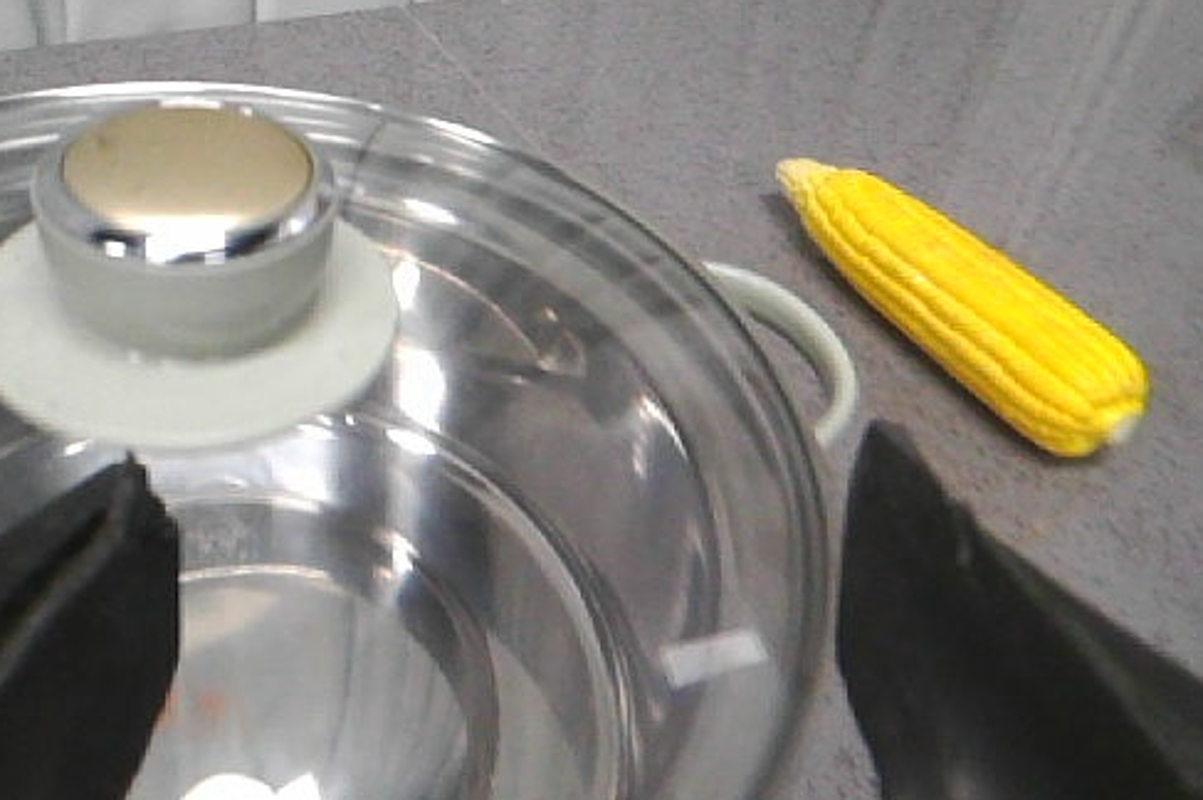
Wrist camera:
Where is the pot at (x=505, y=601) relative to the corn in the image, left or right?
left
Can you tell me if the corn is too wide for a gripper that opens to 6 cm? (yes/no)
No
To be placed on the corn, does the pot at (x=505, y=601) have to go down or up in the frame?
up
